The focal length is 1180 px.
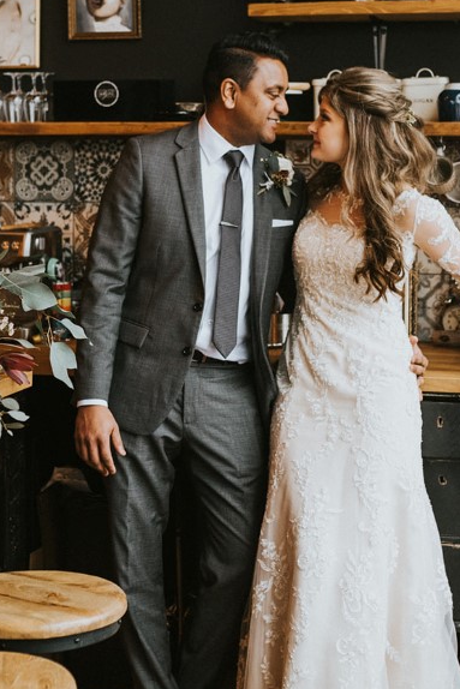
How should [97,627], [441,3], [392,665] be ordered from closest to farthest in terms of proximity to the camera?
1. [97,627]
2. [392,665]
3. [441,3]

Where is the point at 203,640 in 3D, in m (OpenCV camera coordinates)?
(-0.07, 0.79, 3.19)

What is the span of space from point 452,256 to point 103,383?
0.96 metres

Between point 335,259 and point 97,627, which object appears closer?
point 97,627

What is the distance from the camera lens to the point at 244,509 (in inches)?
123

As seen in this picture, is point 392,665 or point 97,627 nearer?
point 97,627

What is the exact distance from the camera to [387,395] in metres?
2.93

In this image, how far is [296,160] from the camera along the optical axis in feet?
14.1

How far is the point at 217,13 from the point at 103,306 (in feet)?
5.63

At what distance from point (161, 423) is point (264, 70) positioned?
98 cm

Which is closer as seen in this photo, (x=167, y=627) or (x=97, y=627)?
(x=97, y=627)

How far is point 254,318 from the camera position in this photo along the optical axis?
313 centimetres

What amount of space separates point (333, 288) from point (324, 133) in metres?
0.40

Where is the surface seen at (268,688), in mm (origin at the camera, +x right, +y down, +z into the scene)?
(96, 853, 2972)

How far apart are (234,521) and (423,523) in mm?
505

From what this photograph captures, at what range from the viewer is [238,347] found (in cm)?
313

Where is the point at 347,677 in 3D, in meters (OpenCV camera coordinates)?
(0.28, 0.79, 2.82)

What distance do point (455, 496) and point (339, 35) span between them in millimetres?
1778

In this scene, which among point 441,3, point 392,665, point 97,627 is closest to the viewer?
point 97,627

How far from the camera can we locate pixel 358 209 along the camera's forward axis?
300 cm

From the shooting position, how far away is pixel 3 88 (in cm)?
453

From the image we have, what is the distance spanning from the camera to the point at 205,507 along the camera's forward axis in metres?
3.15

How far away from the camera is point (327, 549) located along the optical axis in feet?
9.45
